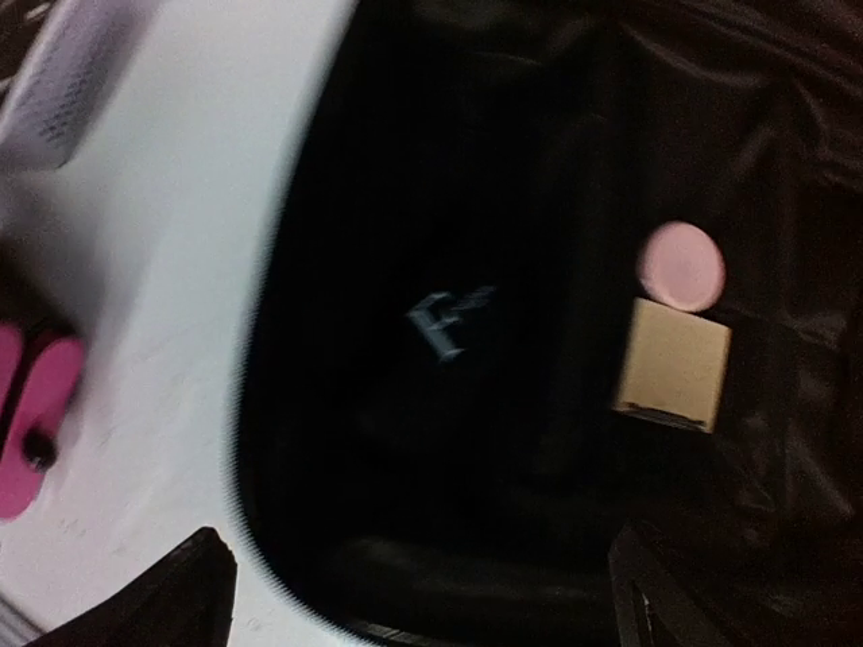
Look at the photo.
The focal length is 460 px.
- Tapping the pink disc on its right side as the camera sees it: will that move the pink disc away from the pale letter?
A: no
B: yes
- A
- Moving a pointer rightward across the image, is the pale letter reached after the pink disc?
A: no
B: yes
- A
